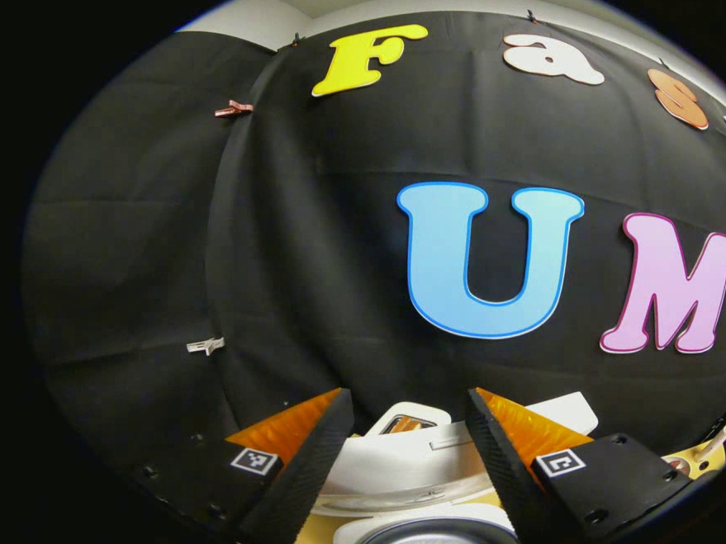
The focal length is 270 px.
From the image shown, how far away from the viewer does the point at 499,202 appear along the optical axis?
374mm

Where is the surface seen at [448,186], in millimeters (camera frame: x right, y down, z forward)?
(139, -167, 407)

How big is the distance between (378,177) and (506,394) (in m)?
0.521

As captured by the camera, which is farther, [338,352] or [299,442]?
[338,352]

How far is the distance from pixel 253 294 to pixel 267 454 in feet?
1.900

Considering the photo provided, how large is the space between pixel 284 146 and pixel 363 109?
0.205 m

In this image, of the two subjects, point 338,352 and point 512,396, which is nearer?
point 512,396

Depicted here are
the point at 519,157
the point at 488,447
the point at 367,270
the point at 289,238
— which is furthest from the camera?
the point at 289,238

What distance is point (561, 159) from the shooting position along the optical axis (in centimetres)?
31.4

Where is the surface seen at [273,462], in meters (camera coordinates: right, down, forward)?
(-0.036, 0.074, 0.066)

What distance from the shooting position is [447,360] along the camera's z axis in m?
0.433

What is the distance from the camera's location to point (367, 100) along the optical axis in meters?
0.453

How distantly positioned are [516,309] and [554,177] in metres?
0.267

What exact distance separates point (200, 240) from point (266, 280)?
22.4 centimetres

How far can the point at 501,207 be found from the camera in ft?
1.225

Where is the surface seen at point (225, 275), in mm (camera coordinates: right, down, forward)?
(-352, 5, 606)

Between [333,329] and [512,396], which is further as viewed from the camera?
[333,329]

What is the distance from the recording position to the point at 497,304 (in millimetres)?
387

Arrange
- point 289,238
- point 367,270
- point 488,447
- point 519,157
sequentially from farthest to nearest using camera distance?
1. point 289,238
2. point 367,270
3. point 519,157
4. point 488,447

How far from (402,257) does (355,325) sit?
0.577 ft

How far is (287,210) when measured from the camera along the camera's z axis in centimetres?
54.2

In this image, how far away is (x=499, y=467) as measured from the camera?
0.068m

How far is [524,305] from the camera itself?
368 millimetres
